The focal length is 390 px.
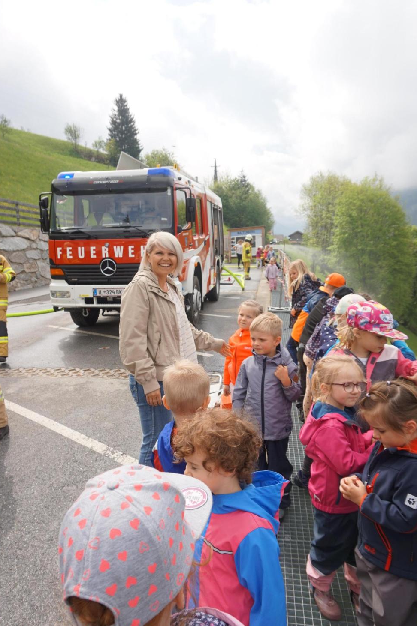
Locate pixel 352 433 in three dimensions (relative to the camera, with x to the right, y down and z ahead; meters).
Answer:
(0.74, 0.62, 2.00)

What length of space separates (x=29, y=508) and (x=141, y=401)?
121 cm

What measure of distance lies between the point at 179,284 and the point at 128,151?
75843mm

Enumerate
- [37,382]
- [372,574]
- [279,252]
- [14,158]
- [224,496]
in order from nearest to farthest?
[224,496] → [372,574] → [37,382] → [279,252] → [14,158]

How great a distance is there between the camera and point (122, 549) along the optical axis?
701mm

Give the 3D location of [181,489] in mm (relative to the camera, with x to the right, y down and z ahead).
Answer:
(-77, 508, 1114)

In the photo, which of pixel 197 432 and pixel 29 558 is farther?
pixel 29 558

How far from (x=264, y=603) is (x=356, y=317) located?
1.67m

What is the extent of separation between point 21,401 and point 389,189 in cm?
3878

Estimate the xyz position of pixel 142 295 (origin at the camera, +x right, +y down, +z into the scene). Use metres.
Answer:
(-0.43, -0.11, 2.51)

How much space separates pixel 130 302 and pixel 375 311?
4.98ft

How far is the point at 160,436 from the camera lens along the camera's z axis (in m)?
2.00

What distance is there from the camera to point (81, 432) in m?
3.97

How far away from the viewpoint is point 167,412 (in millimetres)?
2718

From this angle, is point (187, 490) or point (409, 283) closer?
point (187, 490)

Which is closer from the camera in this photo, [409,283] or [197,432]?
[197,432]

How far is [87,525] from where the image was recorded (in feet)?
2.37

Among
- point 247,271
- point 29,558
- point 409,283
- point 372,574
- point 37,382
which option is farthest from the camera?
point 409,283

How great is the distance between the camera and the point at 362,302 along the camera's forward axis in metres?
2.48

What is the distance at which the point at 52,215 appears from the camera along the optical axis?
23.9 feet

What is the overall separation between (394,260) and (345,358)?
119 feet

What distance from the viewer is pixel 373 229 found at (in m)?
34.0

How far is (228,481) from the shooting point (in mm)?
1350
